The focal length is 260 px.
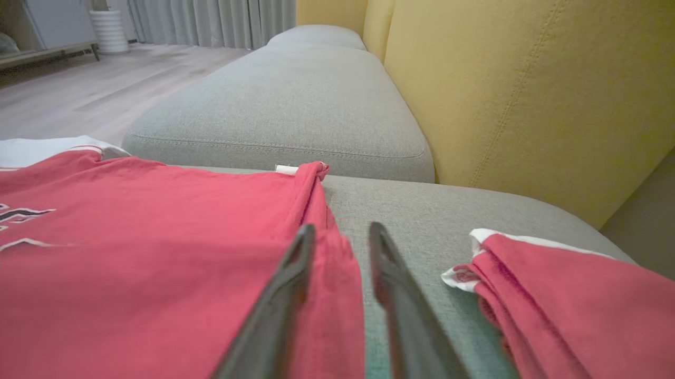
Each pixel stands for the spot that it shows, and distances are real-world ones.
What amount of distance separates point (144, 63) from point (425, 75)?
254.4cm

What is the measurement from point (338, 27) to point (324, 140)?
1.982 meters

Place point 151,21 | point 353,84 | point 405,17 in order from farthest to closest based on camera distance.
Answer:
point 151,21, point 405,17, point 353,84

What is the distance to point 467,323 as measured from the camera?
0.148 m

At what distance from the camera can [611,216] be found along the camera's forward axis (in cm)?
43.9

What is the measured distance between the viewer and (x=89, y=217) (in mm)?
195

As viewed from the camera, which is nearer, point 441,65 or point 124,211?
point 124,211

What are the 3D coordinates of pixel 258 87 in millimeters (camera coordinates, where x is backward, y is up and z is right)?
(-527, 252, -162)

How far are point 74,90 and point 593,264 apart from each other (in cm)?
236.9

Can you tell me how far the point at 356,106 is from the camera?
0.506 metres

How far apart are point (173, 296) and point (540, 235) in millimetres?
295

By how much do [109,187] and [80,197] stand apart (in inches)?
0.93

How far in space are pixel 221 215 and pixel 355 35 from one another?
1.937m

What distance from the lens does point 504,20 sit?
0.332 metres

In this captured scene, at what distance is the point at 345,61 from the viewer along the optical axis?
2.742 feet

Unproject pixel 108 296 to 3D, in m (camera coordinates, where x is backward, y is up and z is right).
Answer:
(-0.140, -0.048, -0.128)

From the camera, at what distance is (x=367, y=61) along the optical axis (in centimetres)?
91.9

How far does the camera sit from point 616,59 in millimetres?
274

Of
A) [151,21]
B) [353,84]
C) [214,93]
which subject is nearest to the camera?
[214,93]

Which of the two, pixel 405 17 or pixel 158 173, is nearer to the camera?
pixel 158 173

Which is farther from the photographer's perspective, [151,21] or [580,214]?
[151,21]

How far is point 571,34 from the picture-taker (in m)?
0.273

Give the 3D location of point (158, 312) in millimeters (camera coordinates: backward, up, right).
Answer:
(-138, -56, -97)
